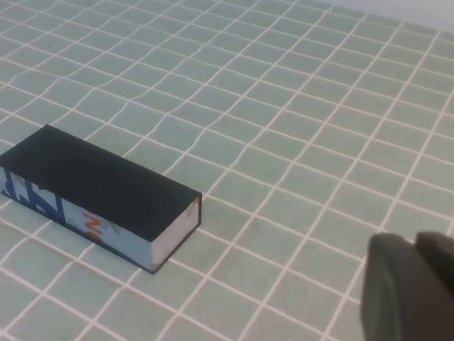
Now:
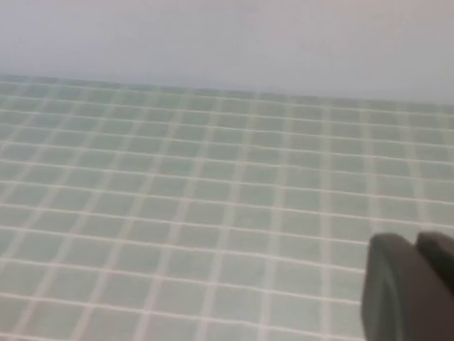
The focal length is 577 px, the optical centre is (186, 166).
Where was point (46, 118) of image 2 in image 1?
[280, 36]
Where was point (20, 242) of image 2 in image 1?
[244, 156]
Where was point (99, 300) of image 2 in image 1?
[315, 234]
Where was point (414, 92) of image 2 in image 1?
out of view
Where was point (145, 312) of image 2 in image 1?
[363, 261]
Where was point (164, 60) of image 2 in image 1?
out of view
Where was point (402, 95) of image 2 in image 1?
out of view
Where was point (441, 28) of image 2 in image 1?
out of view
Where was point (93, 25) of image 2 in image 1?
out of view
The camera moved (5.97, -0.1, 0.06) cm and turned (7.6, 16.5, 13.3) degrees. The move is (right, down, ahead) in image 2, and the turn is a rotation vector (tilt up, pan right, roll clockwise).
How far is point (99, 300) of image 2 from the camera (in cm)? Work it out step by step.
Match in image 1: (315, 234)
Lens distortion: small
Without the rotation = (315, 234) rotated by (-7.6, -16.5, -13.3) degrees = (170, 298)
Parallax in x = 170 - 99 = 71 px
Pixels from centre = 170 - 186 = -16 px
Depth = (focal length * move right - pixels from centre * move ahead) / parallax = (577 * 5.97 - (-16) * 0.06) / 71 = (3444.69 - (-0.96)) / 71 = 3445.65 / 71 = 48.5 cm
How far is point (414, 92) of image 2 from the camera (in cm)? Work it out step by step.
Match in image 1: out of view, so can't triangulate
Depth ≈ 81.8 cm
